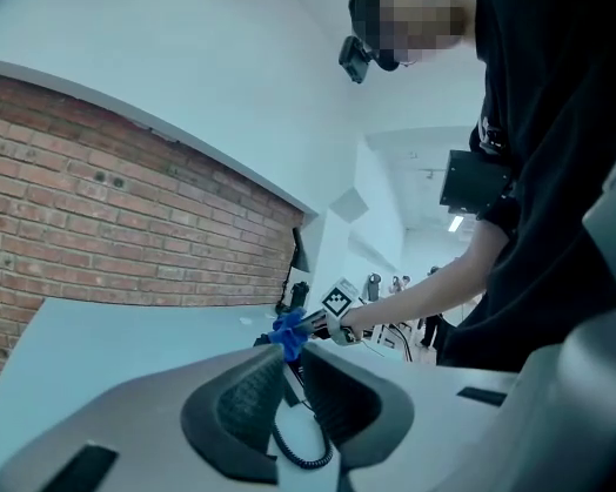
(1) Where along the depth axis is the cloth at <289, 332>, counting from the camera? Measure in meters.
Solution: Maybe 0.429 meters.
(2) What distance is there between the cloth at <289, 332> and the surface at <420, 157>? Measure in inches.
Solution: My estimate is 138.4 inches.
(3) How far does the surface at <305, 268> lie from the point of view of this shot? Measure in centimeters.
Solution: 97.5 centimeters or so.
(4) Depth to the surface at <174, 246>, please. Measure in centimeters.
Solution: Estimated at 61.3 centimeters.
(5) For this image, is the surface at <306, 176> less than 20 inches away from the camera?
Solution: No.
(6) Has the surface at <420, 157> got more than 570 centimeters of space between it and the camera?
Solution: No.
